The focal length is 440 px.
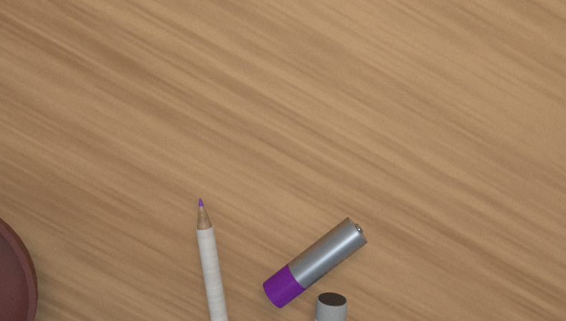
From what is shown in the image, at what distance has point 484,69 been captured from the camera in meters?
0.190

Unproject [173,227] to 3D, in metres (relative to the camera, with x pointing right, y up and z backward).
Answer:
(-0.051, -0.031, -0.209)

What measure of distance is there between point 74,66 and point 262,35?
86 millimetres

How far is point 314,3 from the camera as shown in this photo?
0.190 metres

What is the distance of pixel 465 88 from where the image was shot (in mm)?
192

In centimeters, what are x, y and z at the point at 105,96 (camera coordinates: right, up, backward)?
(-8.0, 2.9, -20.1)

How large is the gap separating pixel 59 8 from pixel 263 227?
5.22 inches

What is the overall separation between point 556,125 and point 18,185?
0.807 feet

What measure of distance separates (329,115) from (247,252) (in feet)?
0.244

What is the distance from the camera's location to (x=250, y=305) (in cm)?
21.3

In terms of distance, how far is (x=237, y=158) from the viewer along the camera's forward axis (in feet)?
0.663

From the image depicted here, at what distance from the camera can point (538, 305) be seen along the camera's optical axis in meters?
0.205

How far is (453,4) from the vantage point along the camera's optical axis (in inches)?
7.35

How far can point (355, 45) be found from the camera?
19.1cm

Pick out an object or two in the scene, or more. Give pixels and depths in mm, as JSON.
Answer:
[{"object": "battery", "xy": [314, 262], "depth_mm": 193}, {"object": "pen", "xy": [212, 273], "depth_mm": 203}]
